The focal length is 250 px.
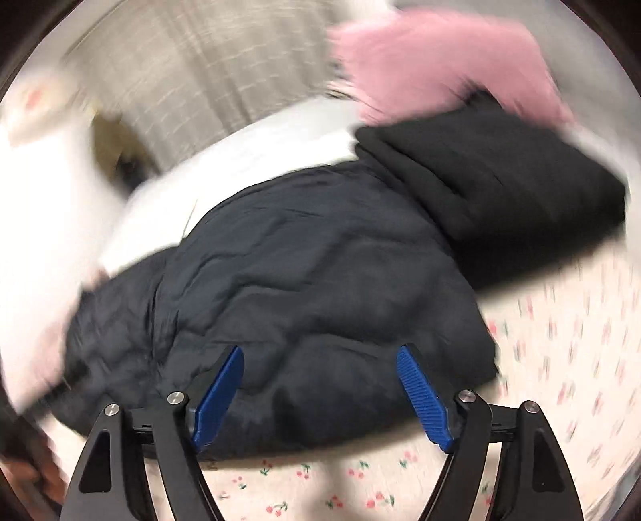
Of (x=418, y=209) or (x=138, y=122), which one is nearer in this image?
(x=418, y=209)

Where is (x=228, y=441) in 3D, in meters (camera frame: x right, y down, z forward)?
(-0.074, 0.126, 0.155)

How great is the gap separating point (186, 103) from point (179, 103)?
0.07 m

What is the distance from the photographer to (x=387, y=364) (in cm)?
15.3

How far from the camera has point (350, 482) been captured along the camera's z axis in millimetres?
141

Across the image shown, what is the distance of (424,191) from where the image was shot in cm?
22.2

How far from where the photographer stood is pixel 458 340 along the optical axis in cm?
14.2

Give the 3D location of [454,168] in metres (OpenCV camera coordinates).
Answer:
(0.134, -0.113, 0.206)

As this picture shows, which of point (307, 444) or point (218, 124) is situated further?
point (218, 124)

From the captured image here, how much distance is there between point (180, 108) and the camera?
1558 mm

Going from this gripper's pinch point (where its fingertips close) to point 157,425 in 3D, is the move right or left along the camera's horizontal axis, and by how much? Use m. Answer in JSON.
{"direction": "left", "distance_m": 0.051}

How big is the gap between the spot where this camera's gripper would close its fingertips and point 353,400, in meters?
0.05

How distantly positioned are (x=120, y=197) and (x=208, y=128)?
3.564 feet

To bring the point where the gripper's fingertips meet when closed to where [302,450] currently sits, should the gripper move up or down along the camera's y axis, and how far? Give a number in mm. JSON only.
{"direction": "down", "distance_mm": 103}

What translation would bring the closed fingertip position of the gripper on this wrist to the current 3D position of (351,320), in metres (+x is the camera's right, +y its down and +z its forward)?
(0.020, -0.009, 0.041)

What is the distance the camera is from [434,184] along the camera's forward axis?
0.21 meters

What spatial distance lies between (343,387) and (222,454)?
127 millimetres

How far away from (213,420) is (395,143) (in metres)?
0.34

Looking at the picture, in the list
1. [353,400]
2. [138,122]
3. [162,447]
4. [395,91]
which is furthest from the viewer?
[138,122]

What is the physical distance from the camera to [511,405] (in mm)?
136

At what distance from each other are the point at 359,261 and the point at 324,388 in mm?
100

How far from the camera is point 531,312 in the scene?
0.17m

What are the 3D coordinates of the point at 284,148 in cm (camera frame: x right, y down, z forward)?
(-10.9, -38.5, 64.5)

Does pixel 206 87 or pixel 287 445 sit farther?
pixel 206 87

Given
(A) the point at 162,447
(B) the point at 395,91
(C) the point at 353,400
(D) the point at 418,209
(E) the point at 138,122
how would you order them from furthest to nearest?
1. (E) the point at 138,122
2. (B) the point at 395,91
3. (D) the point at 418,209
4. (C) the point at 353,400
5. (A) the point at 162,447

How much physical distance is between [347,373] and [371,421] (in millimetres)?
40

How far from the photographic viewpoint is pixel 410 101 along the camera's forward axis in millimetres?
418
